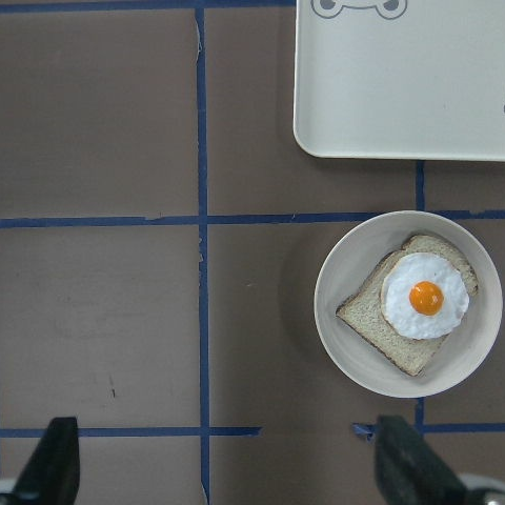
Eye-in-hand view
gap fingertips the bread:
40.2 cm
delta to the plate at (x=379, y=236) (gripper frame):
19.5 cm right, then 3.5 cm up, then 37.5 cm forward
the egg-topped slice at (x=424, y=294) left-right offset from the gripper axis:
23.4 cm right
